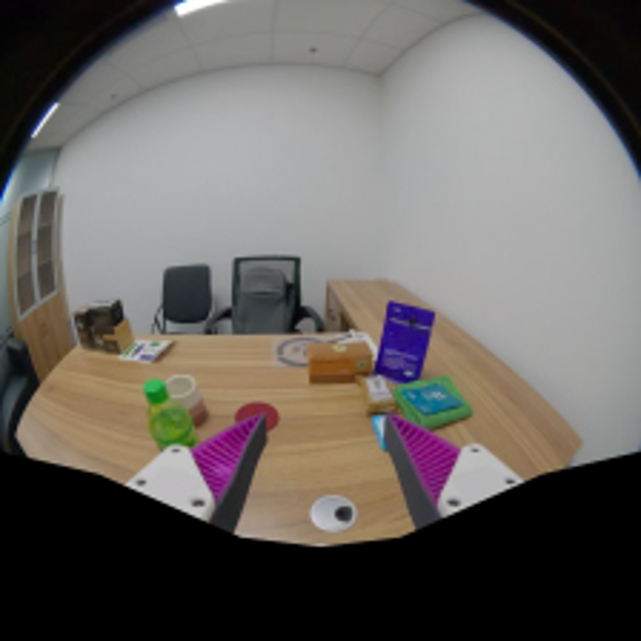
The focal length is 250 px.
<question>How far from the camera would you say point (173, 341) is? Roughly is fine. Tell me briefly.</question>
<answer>Close to 0.73 m.</answer>
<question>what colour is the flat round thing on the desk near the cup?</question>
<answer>dark red</answer>
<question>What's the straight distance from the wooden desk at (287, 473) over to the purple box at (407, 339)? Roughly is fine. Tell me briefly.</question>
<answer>roughly 0.40 m</answer>
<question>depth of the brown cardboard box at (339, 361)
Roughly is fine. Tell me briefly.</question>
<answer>0.57 m from the camera.</answer>
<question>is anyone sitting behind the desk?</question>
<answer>No, nobody is sitting there.</answer>
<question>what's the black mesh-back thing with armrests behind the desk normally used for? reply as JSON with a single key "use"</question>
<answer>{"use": "sitting on"}</answer>
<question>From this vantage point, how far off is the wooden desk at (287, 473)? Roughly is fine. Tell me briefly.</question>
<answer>0.35 m from the camera.</answer>
